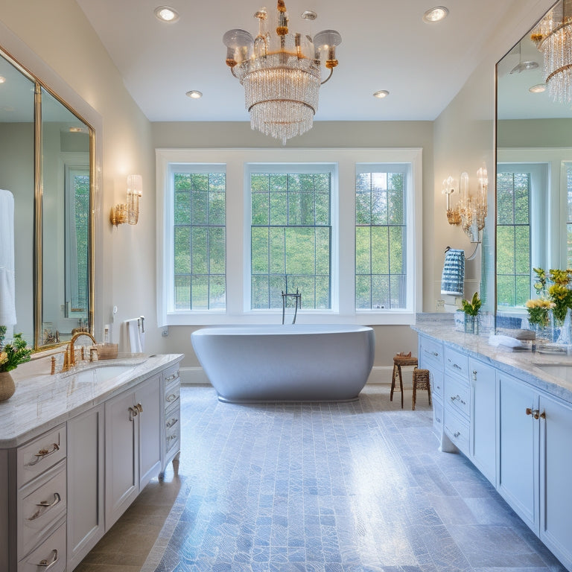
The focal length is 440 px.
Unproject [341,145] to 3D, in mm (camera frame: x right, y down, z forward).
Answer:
(630, -1595, 4980)

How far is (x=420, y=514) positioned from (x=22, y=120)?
109 inches

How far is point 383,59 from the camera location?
142 inches

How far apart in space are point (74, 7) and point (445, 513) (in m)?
3.70

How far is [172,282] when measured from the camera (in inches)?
201

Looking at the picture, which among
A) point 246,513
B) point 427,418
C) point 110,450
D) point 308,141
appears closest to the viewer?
point 110,450

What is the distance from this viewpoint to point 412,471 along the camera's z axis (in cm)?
271

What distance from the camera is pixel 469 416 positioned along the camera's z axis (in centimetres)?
253

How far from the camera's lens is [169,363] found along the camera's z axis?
2.57 m

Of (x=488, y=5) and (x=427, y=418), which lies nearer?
(x=488, y=5)

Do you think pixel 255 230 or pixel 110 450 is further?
pixel 255 230

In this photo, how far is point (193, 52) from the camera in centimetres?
349

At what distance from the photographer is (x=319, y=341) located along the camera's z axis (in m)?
3.95

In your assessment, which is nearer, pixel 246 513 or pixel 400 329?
pixel 246 513

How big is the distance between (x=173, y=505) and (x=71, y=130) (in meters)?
2.31

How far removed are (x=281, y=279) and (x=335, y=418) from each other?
76.1 inches

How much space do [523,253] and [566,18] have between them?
130 centimetres

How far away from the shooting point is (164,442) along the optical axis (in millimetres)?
2520

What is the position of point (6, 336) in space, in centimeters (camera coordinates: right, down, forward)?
(-131, 24, 205)

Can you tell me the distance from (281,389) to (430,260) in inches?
87.9

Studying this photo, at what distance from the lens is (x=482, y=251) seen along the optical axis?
3.62 meters

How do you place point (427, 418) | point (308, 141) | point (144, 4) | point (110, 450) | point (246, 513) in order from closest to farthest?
point (110, 450) → point (246, 513) → point (144, 4) → point (427, 418) → point (308, 141)

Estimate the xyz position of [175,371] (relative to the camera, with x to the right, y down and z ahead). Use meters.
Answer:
(-0.69, 0.53, 2.73)
